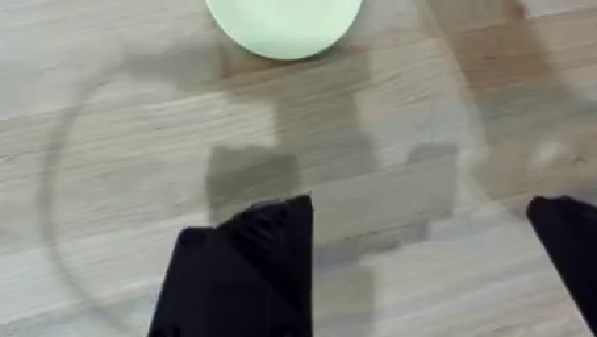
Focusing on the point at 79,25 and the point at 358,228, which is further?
the point at 358,228

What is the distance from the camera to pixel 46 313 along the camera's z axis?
0.353m

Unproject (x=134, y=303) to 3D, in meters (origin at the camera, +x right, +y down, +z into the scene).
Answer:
(-0.122, 0.100, 0.360)

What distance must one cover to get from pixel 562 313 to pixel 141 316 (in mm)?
349

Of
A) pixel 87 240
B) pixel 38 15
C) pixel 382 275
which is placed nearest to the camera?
pixel 38 15

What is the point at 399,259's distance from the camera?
1.250ft

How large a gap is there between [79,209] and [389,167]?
0.230 m

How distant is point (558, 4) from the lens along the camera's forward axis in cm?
36.9

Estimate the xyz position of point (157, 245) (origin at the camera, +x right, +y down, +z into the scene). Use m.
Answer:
(-0.104, 0.057, 0.356)

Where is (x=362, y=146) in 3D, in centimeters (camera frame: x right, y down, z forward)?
(4.9, -1.7, 36.5)

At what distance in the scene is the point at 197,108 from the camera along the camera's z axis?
13.65 inches

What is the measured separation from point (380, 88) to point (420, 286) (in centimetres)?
16.2

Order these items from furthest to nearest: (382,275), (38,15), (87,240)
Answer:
(382,275) > (87,240) > (38,15)

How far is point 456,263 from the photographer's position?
0.388 m

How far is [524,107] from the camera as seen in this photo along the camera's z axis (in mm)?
377

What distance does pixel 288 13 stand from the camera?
0.340 metres

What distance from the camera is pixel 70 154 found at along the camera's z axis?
340mm

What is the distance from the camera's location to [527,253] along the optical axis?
394 millimetres

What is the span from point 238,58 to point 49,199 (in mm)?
166

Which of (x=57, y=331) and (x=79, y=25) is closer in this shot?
(x=79, y=25)

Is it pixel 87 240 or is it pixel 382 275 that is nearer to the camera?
pixel 87 240

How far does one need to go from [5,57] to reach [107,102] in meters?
0.069

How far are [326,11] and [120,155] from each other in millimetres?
179
